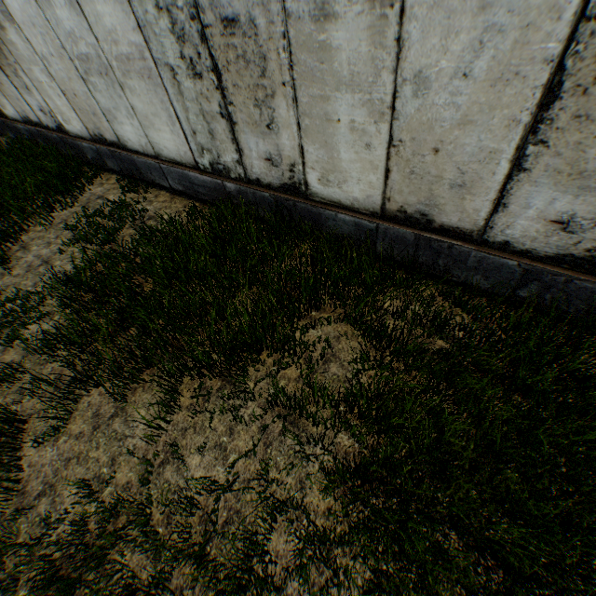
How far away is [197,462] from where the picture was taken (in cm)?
337

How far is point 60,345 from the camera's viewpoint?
4406 millimetres

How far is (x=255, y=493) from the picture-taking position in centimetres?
311

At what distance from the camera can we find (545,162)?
2699 mm

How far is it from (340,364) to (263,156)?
10.8 ft

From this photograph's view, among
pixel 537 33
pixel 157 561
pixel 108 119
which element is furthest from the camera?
pixel 108 119

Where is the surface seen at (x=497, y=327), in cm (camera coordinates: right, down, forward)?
(241, 35, 359)

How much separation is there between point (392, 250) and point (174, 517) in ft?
13.6

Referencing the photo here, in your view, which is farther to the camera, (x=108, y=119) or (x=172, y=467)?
(x=108, y=119)

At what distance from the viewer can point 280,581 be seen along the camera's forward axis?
2.67m

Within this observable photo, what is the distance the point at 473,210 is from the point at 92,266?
6301 millimetres

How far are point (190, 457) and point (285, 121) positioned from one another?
4288 mm

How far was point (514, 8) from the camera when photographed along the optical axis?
7.07ft

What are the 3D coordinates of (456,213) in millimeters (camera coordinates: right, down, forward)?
(1869, -992, 3508)

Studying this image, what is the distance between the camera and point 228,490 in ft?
10.4

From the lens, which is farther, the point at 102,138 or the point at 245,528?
the point at 102,138

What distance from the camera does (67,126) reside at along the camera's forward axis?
744 cm

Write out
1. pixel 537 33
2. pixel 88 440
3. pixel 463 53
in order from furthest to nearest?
1. pixel 88 440
2. pixel 463 53
3. pixel 537 33

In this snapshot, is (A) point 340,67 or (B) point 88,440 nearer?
(A) point 340,67

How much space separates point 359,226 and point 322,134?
1362 millimetres

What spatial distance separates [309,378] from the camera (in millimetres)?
3691

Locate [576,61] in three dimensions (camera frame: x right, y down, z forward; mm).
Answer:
(2033, -1721, 2172)

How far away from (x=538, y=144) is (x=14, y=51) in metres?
9.70
